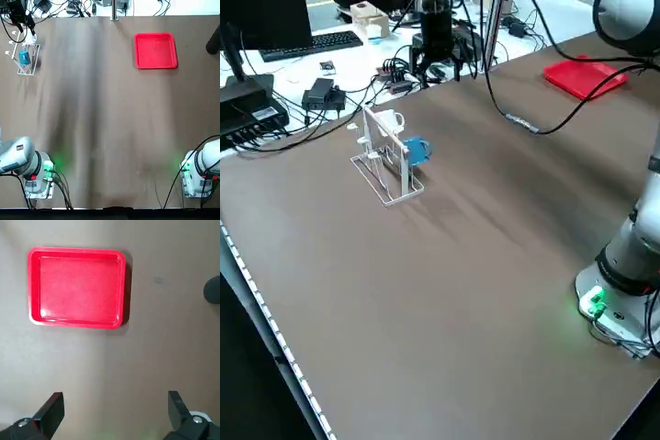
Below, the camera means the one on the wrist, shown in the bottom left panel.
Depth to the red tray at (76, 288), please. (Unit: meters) 0.631 m
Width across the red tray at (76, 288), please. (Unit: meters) 0.354 m
